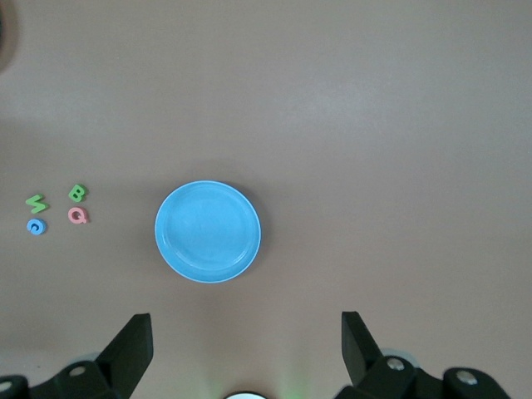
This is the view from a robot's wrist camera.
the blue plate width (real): 0.20 m
